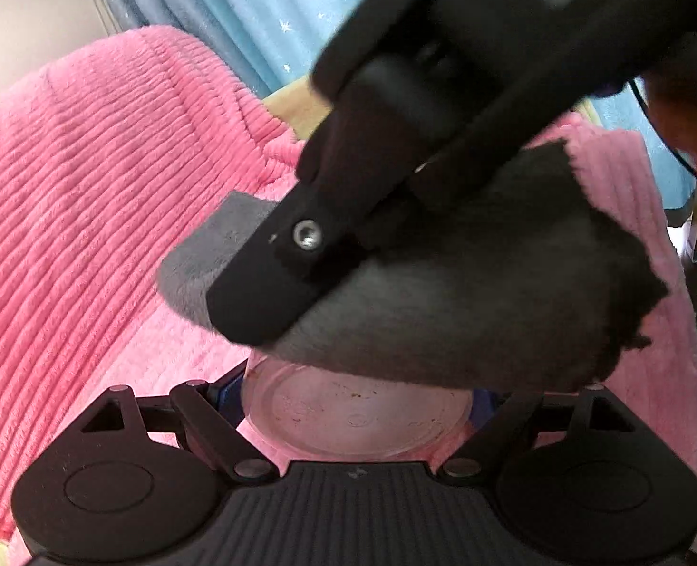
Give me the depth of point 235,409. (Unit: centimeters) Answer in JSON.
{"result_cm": 11.4}

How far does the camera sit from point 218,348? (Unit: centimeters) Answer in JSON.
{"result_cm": 28.3}

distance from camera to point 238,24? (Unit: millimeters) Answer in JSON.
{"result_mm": 568}

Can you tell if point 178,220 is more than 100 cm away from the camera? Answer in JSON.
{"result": false}

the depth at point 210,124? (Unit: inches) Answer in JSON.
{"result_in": 21.6}

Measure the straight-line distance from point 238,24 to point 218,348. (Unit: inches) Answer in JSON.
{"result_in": 26.1}

